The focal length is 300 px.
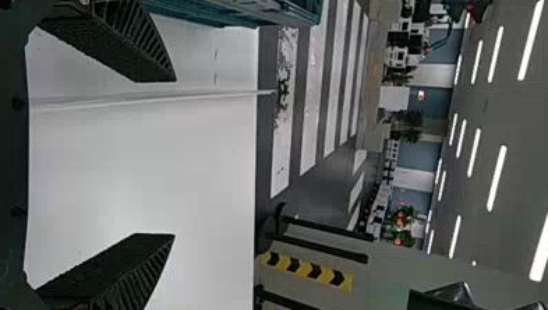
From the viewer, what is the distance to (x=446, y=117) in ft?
41.815

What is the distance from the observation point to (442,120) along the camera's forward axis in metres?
12.831

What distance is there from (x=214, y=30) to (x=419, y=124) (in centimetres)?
1437.5

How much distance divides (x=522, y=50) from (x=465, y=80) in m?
5.885

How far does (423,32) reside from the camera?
8501 millimetres

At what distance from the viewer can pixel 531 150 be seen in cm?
415.0

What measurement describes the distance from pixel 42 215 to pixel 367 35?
20.771ft

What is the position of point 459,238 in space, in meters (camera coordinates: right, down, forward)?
(4.633, 2.076, 7.365)

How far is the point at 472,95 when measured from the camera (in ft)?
28.967

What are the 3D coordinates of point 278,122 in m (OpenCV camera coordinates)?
(0.036, -0.278, 2.568)

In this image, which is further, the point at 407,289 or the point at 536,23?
the point at 536,23

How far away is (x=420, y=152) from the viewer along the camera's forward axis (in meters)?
13.370

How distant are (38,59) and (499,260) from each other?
6000 mm

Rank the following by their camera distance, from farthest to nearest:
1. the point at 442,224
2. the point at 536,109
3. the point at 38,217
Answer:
the point at 442,224 > the point at 536,109 > the point at 38,217

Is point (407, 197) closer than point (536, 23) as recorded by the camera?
No

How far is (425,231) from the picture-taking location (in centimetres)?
1245.8

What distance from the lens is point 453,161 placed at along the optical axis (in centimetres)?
1007.8

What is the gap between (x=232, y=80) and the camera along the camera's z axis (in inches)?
20.52

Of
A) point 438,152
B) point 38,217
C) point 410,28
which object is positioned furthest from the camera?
point 438,152

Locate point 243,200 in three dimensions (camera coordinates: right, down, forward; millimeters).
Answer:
(-62, 92, 614)

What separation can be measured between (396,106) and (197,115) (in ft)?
28.388

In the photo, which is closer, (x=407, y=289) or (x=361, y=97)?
(x=407, y=289)

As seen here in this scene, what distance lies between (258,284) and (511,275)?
2.164 meters
